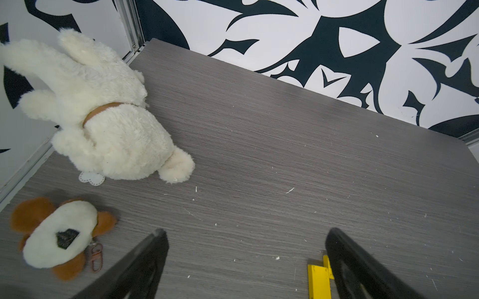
[request] Which of the white plush toy or the yellow building block at column 318, row 273 is nearest the gripper's fingertips?
[reply] the white plush toy
[request] From the tips of the fingers, how far is it to the small brown-and-white plush at column 59, row 232, in inches?
[reply] 10.2 inches
